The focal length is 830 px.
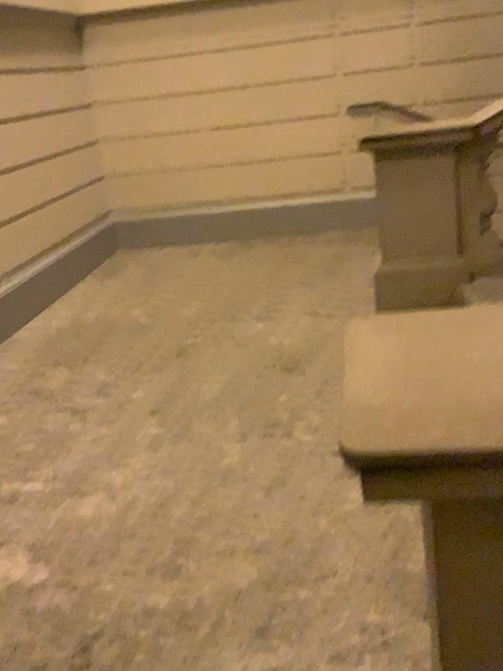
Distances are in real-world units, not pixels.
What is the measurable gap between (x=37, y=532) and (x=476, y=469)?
6.68 ft

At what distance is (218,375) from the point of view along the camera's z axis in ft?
12.6

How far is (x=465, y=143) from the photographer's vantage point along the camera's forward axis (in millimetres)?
4263

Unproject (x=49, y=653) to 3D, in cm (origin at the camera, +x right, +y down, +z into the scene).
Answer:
(-51, 80, 213)

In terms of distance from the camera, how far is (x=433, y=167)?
427 centimetres

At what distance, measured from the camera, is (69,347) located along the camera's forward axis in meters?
4.47

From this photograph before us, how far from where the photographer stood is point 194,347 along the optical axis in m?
4.23

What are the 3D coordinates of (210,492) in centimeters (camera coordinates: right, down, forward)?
(-14, 53, 281)

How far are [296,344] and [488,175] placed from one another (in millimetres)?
1352

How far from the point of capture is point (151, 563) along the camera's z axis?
2.46 meters

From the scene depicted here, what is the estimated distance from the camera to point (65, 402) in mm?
3748

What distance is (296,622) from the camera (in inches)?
83.9

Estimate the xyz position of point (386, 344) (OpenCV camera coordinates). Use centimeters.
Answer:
(19, 1, 115)

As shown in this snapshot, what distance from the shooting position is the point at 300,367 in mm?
3810

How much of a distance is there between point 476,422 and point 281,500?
1861 mm

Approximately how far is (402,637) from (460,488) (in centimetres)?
112
